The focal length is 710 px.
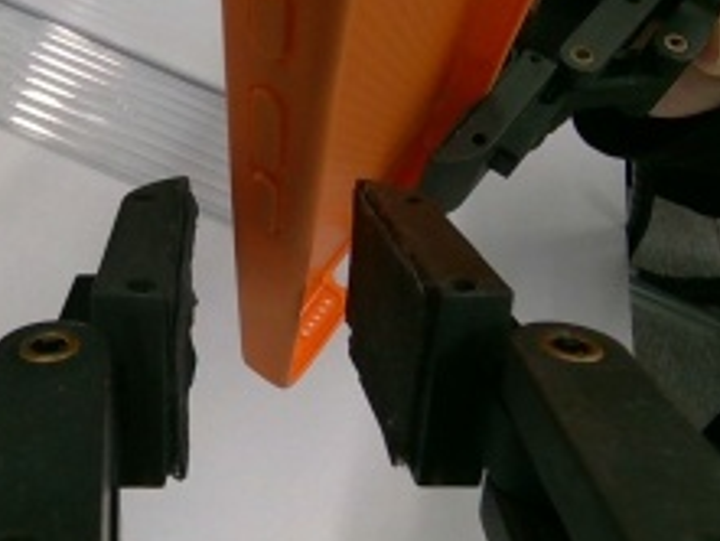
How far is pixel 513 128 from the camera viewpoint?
0.537 ft

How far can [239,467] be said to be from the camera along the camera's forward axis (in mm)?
270

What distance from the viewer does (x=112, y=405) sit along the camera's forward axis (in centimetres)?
6.8

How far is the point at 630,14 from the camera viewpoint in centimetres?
17.2

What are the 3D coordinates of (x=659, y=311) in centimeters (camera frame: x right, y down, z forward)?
(53.9, 7.3, 142.5)

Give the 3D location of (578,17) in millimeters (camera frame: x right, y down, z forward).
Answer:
(54, -64, 188)

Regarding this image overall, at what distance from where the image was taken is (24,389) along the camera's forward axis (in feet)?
0.206

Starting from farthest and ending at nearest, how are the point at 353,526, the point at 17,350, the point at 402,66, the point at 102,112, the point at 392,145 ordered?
the point at 102,112
the point at 353,526
the point at 392,145
the point at 402,66
the point at 17,350

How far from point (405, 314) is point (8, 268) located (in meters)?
0.247

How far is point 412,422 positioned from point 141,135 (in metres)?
0.302

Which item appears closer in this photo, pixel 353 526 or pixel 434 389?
pixel 434 389

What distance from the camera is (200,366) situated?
28.8 centimetres

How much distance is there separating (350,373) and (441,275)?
23.6 cm

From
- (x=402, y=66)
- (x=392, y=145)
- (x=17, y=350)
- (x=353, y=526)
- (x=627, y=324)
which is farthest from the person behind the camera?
(x=627, y=324)

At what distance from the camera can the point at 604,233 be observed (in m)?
0.437

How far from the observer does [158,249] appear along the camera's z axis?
0.276 ft

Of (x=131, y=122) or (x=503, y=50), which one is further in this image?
(x=131, y=122)

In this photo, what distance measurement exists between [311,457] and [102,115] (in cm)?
20.2

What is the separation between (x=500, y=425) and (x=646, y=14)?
128mm

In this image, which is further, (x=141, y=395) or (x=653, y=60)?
(x=653, y=60)

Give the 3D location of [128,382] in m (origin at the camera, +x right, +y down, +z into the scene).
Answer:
(-0.026, 0.013, 0.077)

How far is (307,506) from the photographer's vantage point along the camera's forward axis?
0.271 meters

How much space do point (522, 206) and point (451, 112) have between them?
0.269 m
